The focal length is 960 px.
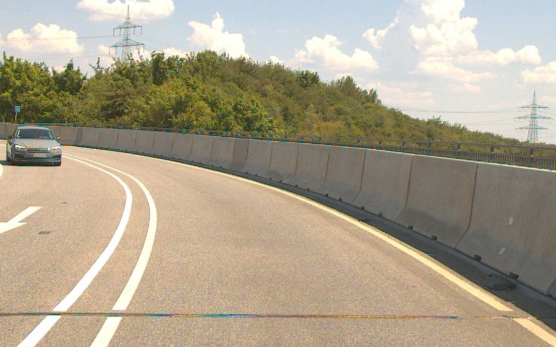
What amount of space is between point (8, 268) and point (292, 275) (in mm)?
3213

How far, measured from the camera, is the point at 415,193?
52.1 ft

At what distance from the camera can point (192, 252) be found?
12.5 meters

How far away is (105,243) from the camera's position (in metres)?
13.2

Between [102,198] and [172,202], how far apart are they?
174cm

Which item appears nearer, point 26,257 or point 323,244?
point 26,257

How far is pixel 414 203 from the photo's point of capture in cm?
1578

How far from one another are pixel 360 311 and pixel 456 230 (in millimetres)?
4941

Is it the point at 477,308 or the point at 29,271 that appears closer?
the point at 477,308

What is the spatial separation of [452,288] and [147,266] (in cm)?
351

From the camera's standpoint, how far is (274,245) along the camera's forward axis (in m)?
13.4

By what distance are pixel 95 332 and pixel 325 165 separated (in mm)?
16423

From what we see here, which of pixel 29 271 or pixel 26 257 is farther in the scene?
pixel 26 257

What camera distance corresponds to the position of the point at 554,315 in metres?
8.57

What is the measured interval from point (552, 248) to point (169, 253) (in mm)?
4936

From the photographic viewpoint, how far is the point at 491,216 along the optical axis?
11868 mm

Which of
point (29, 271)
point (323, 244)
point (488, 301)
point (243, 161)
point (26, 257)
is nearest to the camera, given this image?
point (488, 301)

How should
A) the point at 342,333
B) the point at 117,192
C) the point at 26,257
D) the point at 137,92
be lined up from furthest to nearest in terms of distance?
the point at 137,92 → the point at 117,192 → the point at 26,257 → the point at 342,333

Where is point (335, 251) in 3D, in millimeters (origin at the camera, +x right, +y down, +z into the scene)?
(765, 995, 12895)

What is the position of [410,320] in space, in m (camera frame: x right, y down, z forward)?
(1.13, 1.19, 8.24)

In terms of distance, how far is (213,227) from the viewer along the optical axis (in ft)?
51.3

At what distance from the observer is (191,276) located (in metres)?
10.5

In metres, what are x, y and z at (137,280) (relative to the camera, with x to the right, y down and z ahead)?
(-1.49, 1.08, 10.21)
